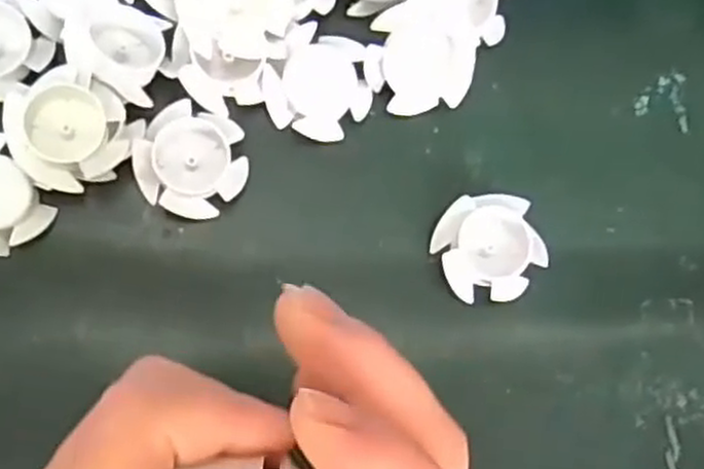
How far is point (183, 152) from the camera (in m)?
0.283
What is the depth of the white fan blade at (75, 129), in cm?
27.8
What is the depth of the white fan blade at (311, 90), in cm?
29.7
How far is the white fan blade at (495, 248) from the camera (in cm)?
29.7
